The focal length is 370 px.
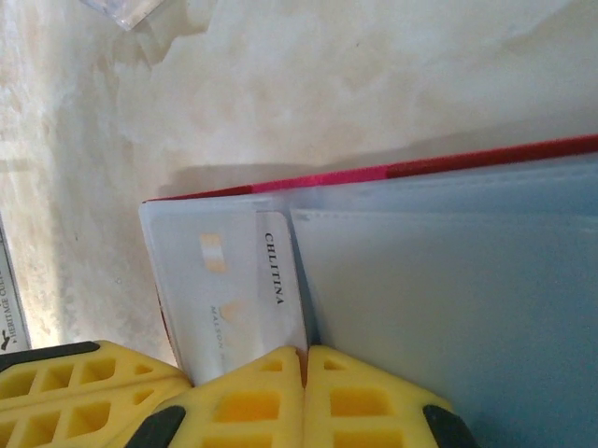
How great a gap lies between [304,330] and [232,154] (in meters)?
0.05

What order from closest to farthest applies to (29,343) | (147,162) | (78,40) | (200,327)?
1. (200,327)
2. (147,162)
3. (78,40)
4. (29,343)

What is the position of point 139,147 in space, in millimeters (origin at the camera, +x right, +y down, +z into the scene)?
(-63, -32, 144)

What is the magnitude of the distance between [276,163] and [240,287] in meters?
0.03

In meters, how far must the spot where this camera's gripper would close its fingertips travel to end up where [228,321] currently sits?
0.03

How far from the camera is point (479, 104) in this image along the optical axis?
61 millimetres

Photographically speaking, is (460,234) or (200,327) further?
(200,327)

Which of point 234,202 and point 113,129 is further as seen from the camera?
point 113,129

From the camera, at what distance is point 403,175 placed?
72 mm

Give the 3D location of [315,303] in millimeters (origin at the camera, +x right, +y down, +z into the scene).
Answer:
(4, 18, 90)

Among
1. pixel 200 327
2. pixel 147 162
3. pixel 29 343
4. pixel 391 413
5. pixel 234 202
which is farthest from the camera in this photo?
pixel 29 343

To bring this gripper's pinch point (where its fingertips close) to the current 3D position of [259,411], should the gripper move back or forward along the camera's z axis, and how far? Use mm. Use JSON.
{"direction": "back", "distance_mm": 21}

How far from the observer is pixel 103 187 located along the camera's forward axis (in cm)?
17.6

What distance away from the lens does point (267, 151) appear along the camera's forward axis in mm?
97

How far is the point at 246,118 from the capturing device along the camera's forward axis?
10.0cm

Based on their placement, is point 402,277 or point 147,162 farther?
point 147,162

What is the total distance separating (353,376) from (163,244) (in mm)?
75

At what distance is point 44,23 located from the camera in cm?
18.7

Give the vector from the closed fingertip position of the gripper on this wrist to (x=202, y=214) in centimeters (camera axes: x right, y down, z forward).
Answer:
(-2.8, -3.9, 0.9)

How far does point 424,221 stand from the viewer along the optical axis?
2.66 inches

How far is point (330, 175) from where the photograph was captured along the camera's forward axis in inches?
3.30

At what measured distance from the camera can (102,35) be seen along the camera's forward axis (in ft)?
0.48

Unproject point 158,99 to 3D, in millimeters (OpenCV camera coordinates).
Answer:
(-49, -45, 128)

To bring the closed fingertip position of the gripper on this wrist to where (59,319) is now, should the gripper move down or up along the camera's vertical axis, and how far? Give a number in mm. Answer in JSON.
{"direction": "down", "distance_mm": 37}

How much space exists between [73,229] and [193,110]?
0.15 m

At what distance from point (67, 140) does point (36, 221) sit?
11.6 centimetres
